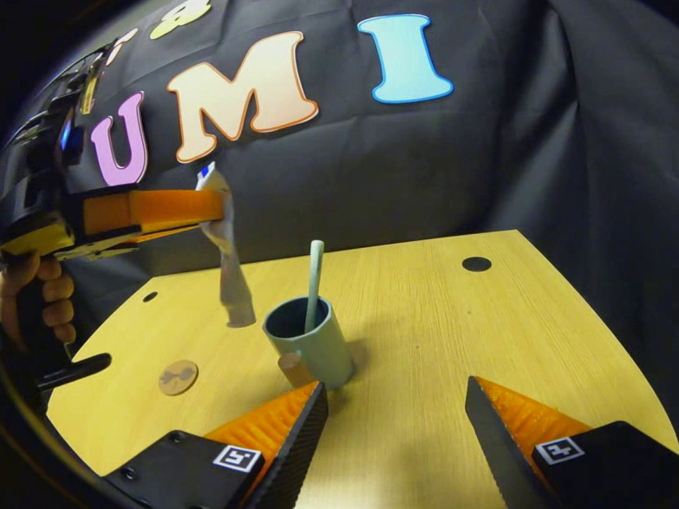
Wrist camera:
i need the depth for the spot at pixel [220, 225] ~21.5 cm.
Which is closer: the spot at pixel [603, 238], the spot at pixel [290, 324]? The spot at pixel [290, 324].
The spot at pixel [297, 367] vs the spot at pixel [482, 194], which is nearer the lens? The spot at pixel [297, 367].
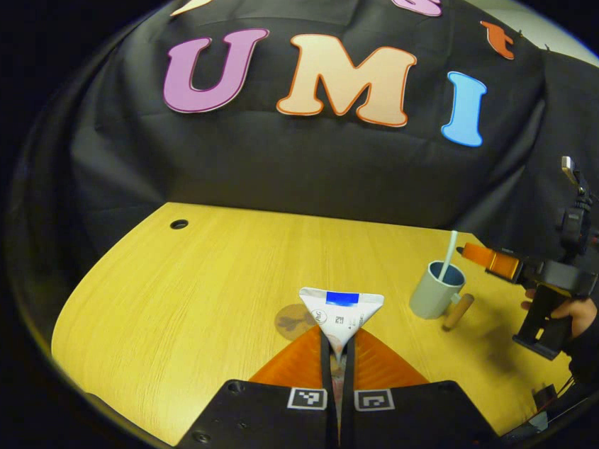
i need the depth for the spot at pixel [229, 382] ~6.7 cm.
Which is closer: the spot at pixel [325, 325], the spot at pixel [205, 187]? The spot at pixel [325, 325].
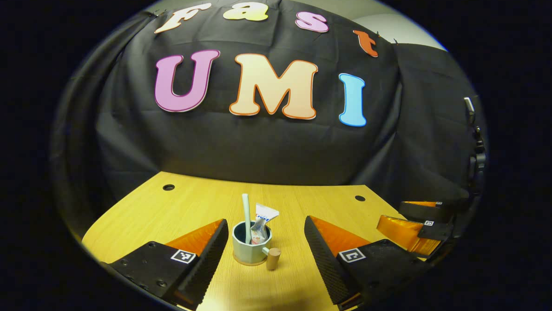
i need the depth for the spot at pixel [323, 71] ~50.7 cm.
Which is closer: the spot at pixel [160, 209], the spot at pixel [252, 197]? The spot at pixel [160, 209].
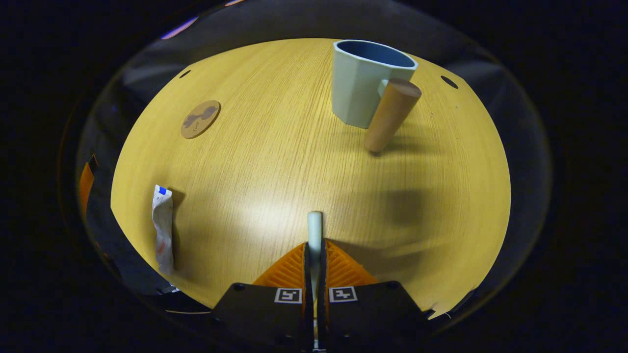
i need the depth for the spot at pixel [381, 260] ~13.4 cm.
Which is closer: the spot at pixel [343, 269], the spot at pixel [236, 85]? The spot at pixel [343, 269].
